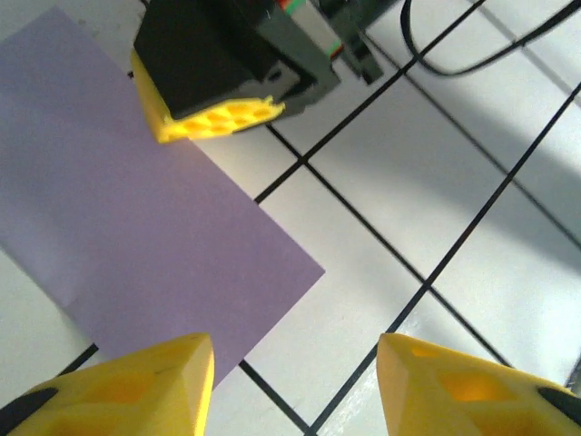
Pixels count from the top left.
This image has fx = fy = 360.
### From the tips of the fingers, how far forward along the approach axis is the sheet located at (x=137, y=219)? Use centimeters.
9.2

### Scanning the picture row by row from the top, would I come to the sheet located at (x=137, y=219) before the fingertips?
yes

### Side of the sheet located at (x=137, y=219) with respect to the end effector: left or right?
left

